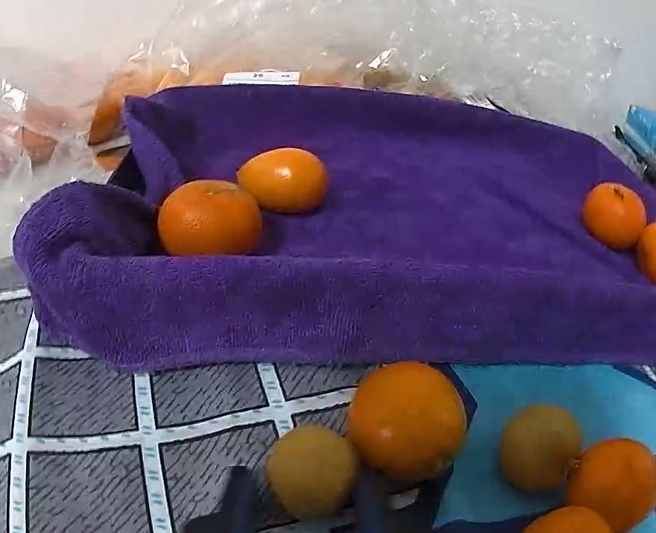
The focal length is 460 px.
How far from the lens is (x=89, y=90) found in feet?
0.847

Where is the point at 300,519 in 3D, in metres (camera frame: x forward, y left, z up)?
(0.110, 0.007, -0.068)

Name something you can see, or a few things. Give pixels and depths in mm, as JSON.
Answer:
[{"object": "yellow-green round fruit", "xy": [312, 471], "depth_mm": 103}, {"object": "larger orange", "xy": [407, 419], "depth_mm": 111}]

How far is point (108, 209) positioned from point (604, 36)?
1.977ft

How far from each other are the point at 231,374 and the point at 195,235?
5.4 cm

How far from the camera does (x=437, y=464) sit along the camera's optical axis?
0.367ft

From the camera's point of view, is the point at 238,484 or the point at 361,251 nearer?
the point at 238,484

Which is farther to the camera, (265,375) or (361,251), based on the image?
(361,251)

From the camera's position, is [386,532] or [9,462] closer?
[386,532]

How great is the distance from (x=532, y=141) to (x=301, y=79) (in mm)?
178

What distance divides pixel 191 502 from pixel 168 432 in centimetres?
2.5

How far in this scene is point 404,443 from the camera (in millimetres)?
109

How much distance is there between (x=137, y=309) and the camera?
13.1 centimetres

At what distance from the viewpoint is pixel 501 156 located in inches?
12.51

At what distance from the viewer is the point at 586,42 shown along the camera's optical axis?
370mm

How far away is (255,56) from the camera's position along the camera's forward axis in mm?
338

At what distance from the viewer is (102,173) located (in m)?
0.188

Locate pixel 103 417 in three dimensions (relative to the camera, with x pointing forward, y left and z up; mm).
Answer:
(127, 71, -45)
